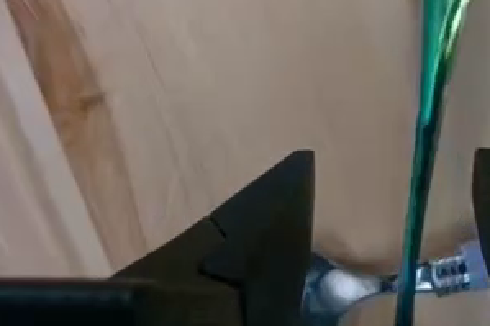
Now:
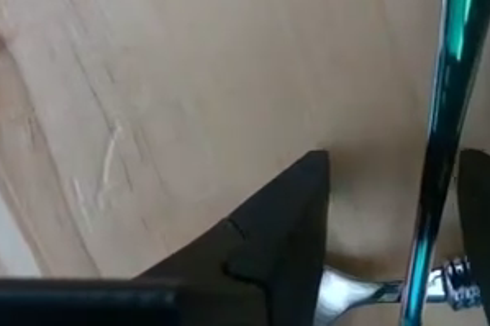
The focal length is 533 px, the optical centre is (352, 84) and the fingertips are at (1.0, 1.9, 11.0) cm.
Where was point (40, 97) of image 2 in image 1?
[125, 137]
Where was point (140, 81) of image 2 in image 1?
[200, 125]
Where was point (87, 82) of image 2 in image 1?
[161, 126]
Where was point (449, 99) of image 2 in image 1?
[428, 117]
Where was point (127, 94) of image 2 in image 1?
[190, 134]
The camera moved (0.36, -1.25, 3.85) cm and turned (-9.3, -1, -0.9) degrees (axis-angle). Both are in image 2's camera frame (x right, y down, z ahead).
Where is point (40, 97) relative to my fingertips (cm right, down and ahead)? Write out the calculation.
Same point in image 1: (125, 137)
Lens distortion: small
Without the rotation = (125, 137) rotated by (9.3, 1, 0.9) degrees = (136, 47)
Parallax in x = 136 - 40 = 96 px
Pixels from centre = 136 - 352 = -216 px
Depth = (focal length * move right - pixels from centre * move ahead) / parallax = (533 * 0.36 - (-216) * 3.85) / 96 = (191.88 - (-831.6)) / 96 = 1023.48 / 96 = 10.7 cm
Right of the camera = (x - centre x) * depth / focal length = (40 - 352) * 10.7 / 533 = -6.3 cm
Down from the camera = (y - centre y) * depth / focal length = (97 - 84) * 10.7 / 533 = 0.3 cm
From the fingertips = (right, down, depth) - fingertips = (-6.3, 0.3, 10.7) - (1.0, 1.9, 11.0) = (-7.3, -1.6, -0.3) cm
Between the fingers? no
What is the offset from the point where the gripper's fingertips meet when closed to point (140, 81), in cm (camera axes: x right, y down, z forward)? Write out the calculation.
Same point in image 1: (200, 125)
Lens distortion: small
Without the rotation = (200, 125) rotated by (9.3, 1, 0.9) degrees = (210, 36)
Parallax in x = 210 - 140 = 70 px
Pixels from centre = 210 - 352 = -142 px
Depth = (focal length * move right - pixels from centre * move ahead) / parallax = (533 * 0.36 - (-142) * 3.85) / 70 = (191.88 - (-546.7)) / 70 = 738.58 / 70 = 10.6 cm
Right of the camera = (x - centre x) * depth / focal length = (140 - 352) * 10.6 / 533 = -4.2 cm
Down from the camera = (y - centre y) * depth / focal length = (81 - 84) * 10.6 / 533 = -0.1 cm
From the fingertips = (right, down, depth) - fingertips = (-4.2, -0.1, 10.6) - (1.0, 1.9, 11.0) = (-5.2, -2.0, -0.4) cm
Between the fingers? no
